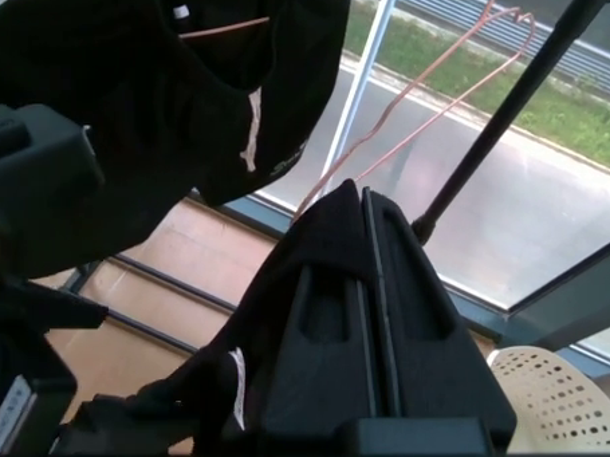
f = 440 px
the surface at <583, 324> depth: 106.7 cm
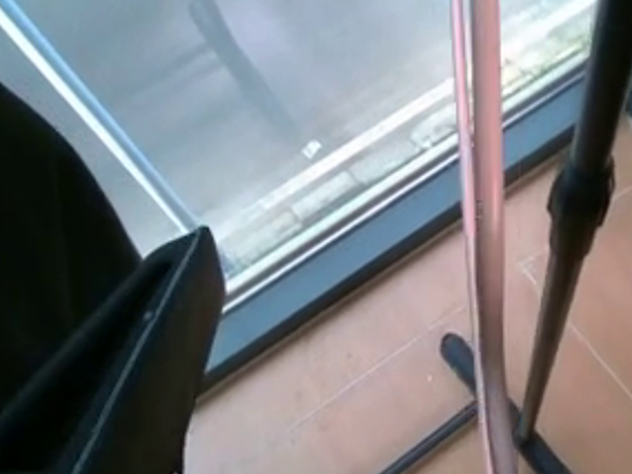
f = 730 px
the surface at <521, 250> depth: 120.1 cm
